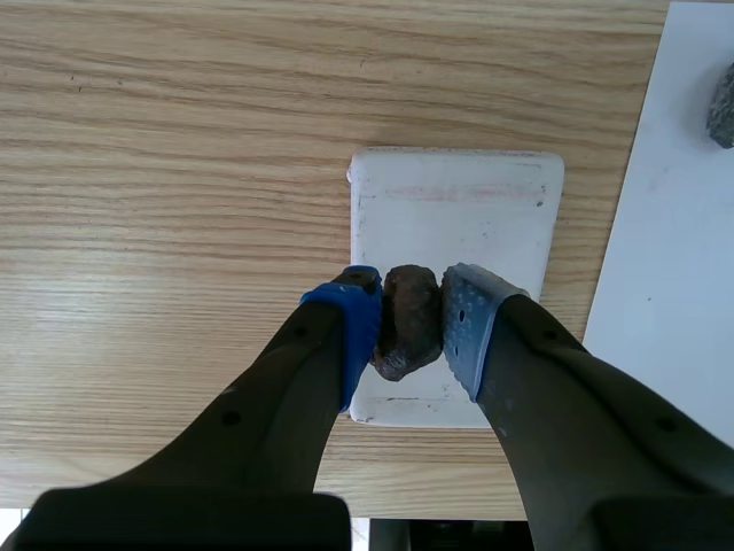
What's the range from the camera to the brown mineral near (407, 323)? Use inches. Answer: That's 5.2 inches.
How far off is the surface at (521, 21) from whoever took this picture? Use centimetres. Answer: Maybe 12.1 centimetres.
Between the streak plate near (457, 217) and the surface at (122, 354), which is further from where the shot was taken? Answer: The surface at (122, 354), by depth.
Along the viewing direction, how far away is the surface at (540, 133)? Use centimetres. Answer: Approximately 13.4 centimetres.
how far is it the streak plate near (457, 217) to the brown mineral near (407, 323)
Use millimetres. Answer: Roughly 34 millimetres in a straight line.
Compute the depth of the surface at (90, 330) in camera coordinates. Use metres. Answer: Looks like 0.162 metres.
